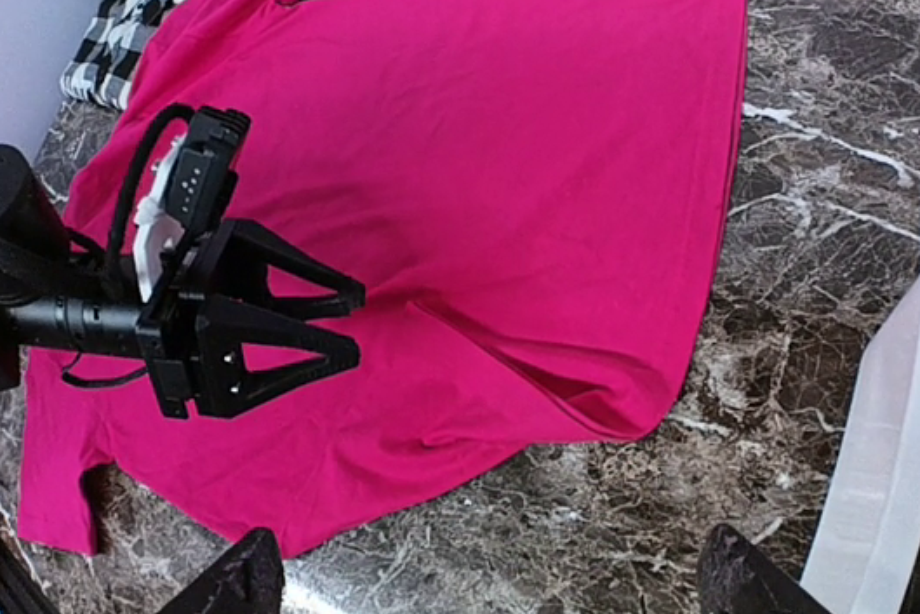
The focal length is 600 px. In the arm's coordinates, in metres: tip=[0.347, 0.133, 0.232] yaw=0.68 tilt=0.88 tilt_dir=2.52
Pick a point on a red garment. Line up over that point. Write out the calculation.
Red garment: pixel (506, 153)
Going straight down, the gripper lands at: (623, 511)
Gap right in the picture ≈ -0.059 m
Gap up in the picture ≈ 0.223 m
Picture right, in the arm's axes = (cos(yaw), sin(yaw)) = (cos(0.68), sin(0.68)) = (0.778, 0.629)
Picture up, in the arm's axes = (-sin(yaw), cos(yaw)) = (-0.629, 0.778)
Move = gap right × picture right + gap up × picture up = -0.059 × (0.778, 0.629) + 0.223 × (-0.629, 0.778) = (-0.186, 0.136) m
New position = tip + move = (0.347, 0.133) + (-0.186, 0.136) = (0.161, 0.269) m
Distance to move = √((-0.186)² + 0.136²) = 0.230 m
Lined up to begin with (within 0.02 m)? 0.230 ≥ 0.02, so no
